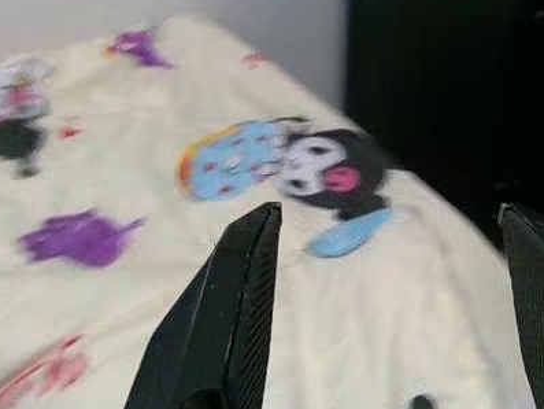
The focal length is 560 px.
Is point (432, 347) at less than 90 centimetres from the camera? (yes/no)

yes

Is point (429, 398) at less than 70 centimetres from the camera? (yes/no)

yes

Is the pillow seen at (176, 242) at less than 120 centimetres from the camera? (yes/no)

yes

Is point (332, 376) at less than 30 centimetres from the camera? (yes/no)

no

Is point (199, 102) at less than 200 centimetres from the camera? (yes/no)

yes

